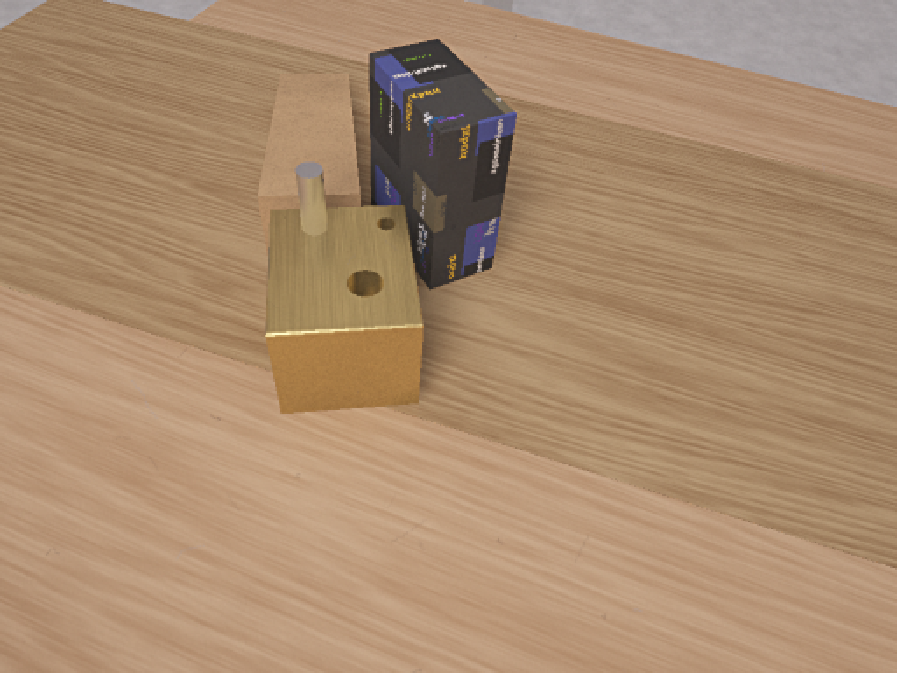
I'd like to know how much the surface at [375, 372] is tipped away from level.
90 degrees
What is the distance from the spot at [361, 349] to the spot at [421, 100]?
0.106m
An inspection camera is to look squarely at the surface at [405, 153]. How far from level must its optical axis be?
0 degrees
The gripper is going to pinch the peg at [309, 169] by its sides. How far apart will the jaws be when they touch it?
0.010m
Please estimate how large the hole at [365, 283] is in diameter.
0.014m
